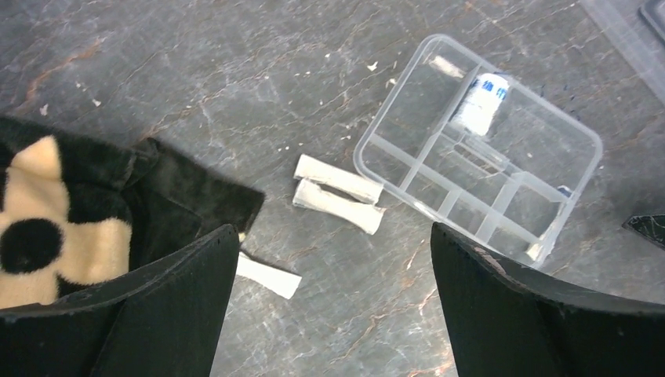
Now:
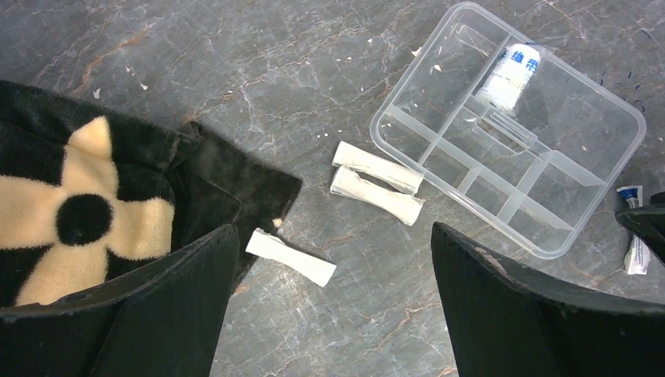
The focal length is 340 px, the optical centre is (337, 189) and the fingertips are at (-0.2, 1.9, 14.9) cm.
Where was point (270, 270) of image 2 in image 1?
[235, 285]
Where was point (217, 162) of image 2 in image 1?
[177, 179]
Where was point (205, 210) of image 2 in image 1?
[164, 227]
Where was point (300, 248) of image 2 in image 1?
[264, 261]
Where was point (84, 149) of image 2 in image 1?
[29, 171]
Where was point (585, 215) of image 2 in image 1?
[555, 230]
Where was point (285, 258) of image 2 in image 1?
[250, 272]
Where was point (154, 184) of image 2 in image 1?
[109, 204]
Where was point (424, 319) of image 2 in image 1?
[389, 324]
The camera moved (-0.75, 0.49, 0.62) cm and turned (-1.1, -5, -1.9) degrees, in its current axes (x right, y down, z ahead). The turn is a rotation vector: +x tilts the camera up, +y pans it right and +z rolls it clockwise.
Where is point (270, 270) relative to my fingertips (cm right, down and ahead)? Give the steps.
In image 1: (235, 285)
Lens distortion: small
Corrected for the turn = (235, 285) rotated by (1.1, 5, 1.9) degrees = (264, 273)
Disparity in x = 264 - 270 = -6 px, too small to triangulate
Depth: about 32.1 cm
Right of the camera = (x - centre x) * depth / focal length = (270 - 337) * 32.1 / 340 = -6.3 cm
Down from the camera = (y - centre y) * depth / focal length = (270 - 189) * 32.1 / 340 = 7.6 cm
Offset = (right, down, depth) - fingertips = (-6.3, 7.6, 32.1) - (-0.2, 1.9, 14.9) = (-6.1, 5.7, 17.2) cm
Is that point where the fingertips would close? no
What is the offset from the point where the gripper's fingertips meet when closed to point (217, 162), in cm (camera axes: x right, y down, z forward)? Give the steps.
In image 1: (177, 179)
Lens distortion: small
Corrected for the turn = (177, 179) rotated by (1.1, 5, 1.9) degrees = (212, 168)
Disparity in y = 168 - 162 = 6 px, too small to triangulate
Depth: about 31.4 cm
Right of the camera = (x - centre x) * depth / focal length = (217 - 337) * 31.4 / 340 = -11.1 cm
Down from the camera = (y - centre y) * depth / focal length = (162 - 189) * 31.4 / 340 = -2.5 cm
Offset = (right, down, depth) - fingertips = (-11.1, -2.5, 31.4) - (-0.2, 1.9, 14.9) = (-10.9, -4.4, 16.5) cm
Is that point where the fingertips would close? no
